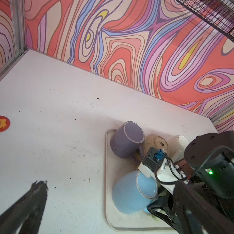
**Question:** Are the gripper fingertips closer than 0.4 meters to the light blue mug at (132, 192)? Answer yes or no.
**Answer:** yes

